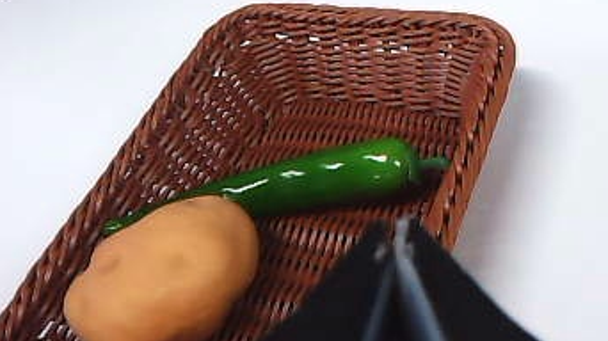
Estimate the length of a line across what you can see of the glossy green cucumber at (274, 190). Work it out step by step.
Physical span ≈ 2.9 cm
Endpoints: (271, 164), (278, 217)
Span in pixels = √((278 - 271)² + (217 - 164)²) = 53 px
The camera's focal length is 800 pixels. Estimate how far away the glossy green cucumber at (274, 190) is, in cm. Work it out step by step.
Depth = focal length · physical span / span in pixels = 800 · 2.9 / 53 = 43.8 cm
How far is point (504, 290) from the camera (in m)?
0.397
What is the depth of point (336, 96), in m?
0.494
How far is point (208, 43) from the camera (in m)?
0.477
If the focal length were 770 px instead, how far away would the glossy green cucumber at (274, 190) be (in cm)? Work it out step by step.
Depth = focal length · physical span / span in pixels = 770 · 2.9 / 53 = 42.1 cm
